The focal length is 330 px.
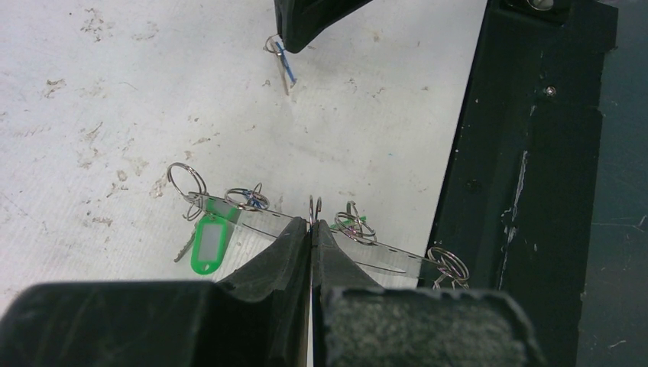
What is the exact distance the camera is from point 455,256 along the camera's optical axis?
0.274m

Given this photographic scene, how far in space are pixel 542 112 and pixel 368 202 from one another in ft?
0.644

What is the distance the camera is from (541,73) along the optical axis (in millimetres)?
327

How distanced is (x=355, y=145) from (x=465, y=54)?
0.500 ft

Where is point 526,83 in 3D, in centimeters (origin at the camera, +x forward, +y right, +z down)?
(32.3, 20.2, -10.2)

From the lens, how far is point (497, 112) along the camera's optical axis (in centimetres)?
31.3

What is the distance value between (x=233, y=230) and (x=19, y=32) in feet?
0.884

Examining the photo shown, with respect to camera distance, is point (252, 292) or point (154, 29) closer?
point (252, 292)

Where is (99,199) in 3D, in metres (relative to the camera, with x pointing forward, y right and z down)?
(0.265, -0.180, 0.009)

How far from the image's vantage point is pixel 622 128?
1.045ft

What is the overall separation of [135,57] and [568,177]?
1.349 feet

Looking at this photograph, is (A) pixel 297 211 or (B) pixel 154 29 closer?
(A) pixel 297 211

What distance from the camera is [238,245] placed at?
264 millimetres

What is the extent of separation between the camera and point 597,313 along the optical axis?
0.888 feet

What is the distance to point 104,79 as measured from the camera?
0.957 feet

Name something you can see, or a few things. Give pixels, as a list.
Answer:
- keyring (252, 200)

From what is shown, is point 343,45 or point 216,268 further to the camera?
point 343,45

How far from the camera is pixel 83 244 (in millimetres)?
255
